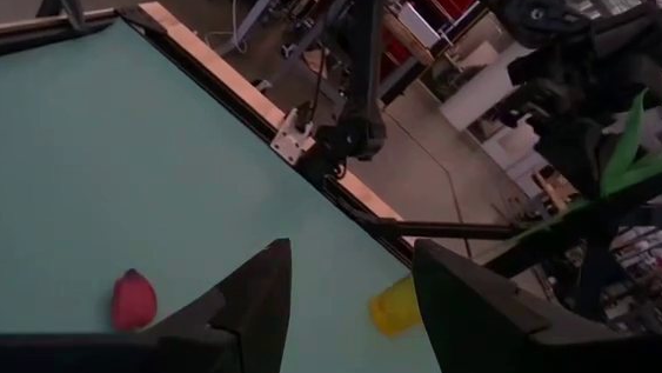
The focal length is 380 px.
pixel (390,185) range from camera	333.3 centimetres
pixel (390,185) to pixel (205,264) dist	300.9 centimetres
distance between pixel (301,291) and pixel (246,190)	15.5 centimetres
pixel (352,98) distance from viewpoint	57.7 centimetres
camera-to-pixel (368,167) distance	324.3 centimetres
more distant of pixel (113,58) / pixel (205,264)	Pixel (113,58)
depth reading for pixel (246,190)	51.9 centimetres
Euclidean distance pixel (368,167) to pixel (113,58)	281.3 centimetres
